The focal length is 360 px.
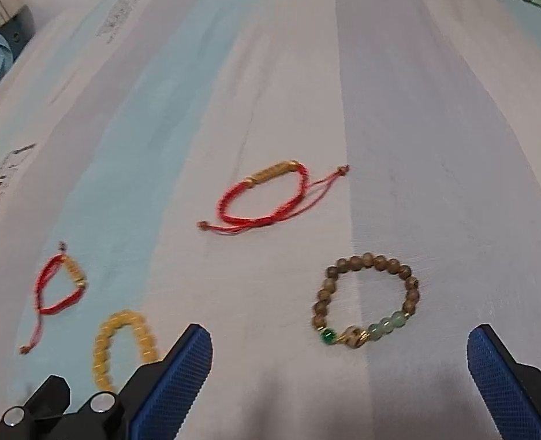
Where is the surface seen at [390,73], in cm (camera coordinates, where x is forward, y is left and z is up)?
(33.6, -11.9, 15.5)

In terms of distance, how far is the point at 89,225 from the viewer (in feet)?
1.01

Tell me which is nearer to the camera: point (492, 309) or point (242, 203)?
point (492, 309)

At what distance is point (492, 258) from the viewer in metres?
0.19

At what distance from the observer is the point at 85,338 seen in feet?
0.76

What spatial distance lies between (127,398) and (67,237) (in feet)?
0.93

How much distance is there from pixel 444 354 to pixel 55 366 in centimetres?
27.5

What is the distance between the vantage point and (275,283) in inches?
8.61

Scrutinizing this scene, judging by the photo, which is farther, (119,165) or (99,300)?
(119,165)

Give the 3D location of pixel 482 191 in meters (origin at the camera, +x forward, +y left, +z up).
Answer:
(0.219, -0.148, 0.022)

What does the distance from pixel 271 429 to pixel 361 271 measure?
10.7 cm

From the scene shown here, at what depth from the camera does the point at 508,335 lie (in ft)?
0.52

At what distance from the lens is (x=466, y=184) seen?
0.23 meters

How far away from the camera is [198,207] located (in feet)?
0.91

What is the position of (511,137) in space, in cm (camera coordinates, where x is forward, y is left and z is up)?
(24.3, -19.8, 7.3)

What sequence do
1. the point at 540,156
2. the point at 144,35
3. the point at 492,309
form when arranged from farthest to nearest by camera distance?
the point at 144,35, the point at 540,156, the point at 492,309

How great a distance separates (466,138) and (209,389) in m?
0.27

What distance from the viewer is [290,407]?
171mm

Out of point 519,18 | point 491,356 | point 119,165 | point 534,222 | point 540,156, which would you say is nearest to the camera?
point 491,356

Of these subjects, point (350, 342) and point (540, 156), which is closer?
point (350, 342)

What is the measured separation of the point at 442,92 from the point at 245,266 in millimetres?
246

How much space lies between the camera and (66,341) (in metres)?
0.24
